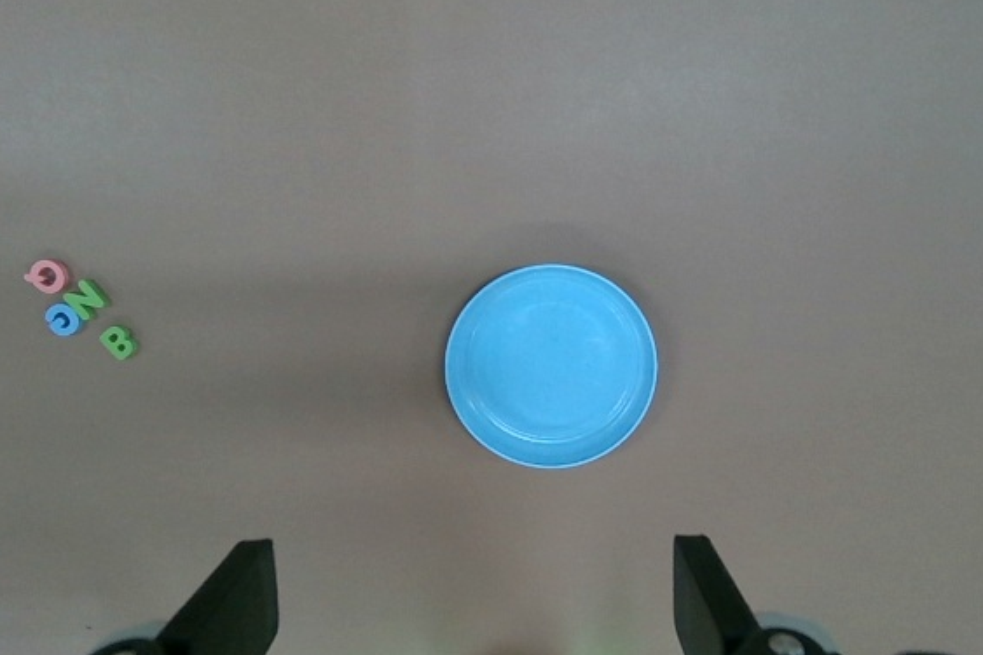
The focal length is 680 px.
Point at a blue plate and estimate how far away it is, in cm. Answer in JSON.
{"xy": [552, 360], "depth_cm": 65.0}
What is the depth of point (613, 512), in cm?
68.3
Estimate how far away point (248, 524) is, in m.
0.697
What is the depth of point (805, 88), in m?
0.600
